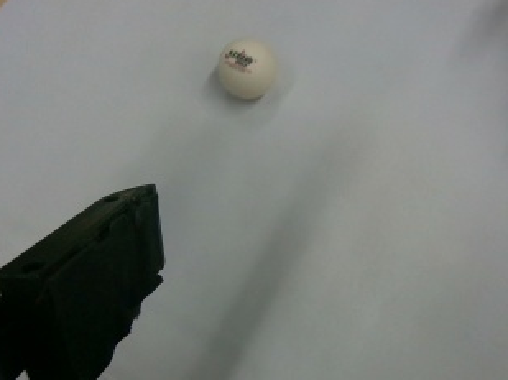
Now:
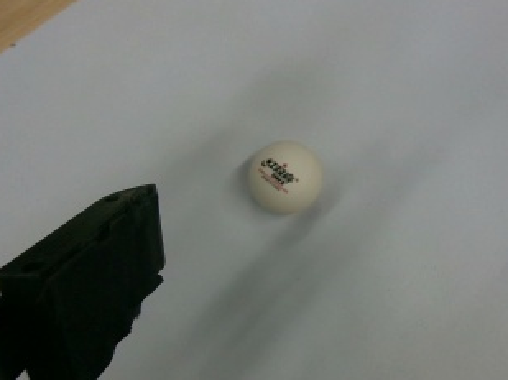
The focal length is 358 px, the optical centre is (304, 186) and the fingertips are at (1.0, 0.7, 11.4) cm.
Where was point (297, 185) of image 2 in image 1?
[257, 65]
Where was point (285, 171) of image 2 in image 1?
[245, 56]
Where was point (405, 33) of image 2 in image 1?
out of view
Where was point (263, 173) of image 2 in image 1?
[229, 63]
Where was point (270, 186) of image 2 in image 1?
[236, 71]
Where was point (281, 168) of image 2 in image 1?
[241, 54]
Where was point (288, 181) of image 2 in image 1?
[249, 63]
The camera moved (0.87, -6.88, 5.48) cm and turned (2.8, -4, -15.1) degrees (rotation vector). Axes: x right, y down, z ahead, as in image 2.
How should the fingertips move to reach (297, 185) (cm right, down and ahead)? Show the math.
Match in image 1: (257, 65)
Lens distortion: small
Corrected for the turn = (257, 65) rotated by (-2.8, 4, 15.1) degrees = (313, 80)
Disparity in y = 80 − 185 = -105 px
Pixels from centre = 80 − 186 = -106 px
Depth = (focal length × move down − pixels from centre × move ahead) / disparity = (358 × (-6.88) − (-106) × 5.48) / (-105) = (-2463.04 − (-580.88)) / (-105) = -1882.16 / (-105) = 17.9 cm
Right of the camera = (x − centre x) × depth / focal length = (297 − 304) × 17.9 / 358 = -0.3 cm
Down from the camera = (y − centre y) × depth / focal length = (185 − 186) × 17.9 / 358 = 0.0 cm
Offset = (right, down, depth) − fingertips = (-0.3, 0.0, 17.9) − (1.0, 0.7, 11.4) = (-1.3, -0.7, 6.5) cm
Between the fingers? no
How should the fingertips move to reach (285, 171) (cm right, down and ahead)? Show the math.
Match in image 1: (245, 56)
Lens distortion: small
Corrected for the turn = (245, 56) rotated by (-2.8, 4, 15.1) degrees = (304, 69)
Disparity in y = 69 − 171 = -102 px
Pixels from centre = 69 − 186 = -117 px
Depth = (focal length × move down − pixels from centre × move ahead) / disparity = (358 × (-6.88) − (-117) × 5.48) / (-102) = (-2463.04 − (-641.16)) / (-102) = -1821.88 / (-102) = 17.9 cm
Right of the camera = (x − centre x) × depth / focal length = (285 − 304) × 17.9 / 358 = -0.9 cm
Down from the camera = (y − centre y) × depth / focal length = (171 − 186) × 17.9 / 358 = -0.8 cm
Offset = (right, down, depth) − fingertips = (-0.9, -0.8, 17.9) − (1.0, 0.7, 11.4) = (-1.9, -1.5, 6.5) cm
Between the fingers? no
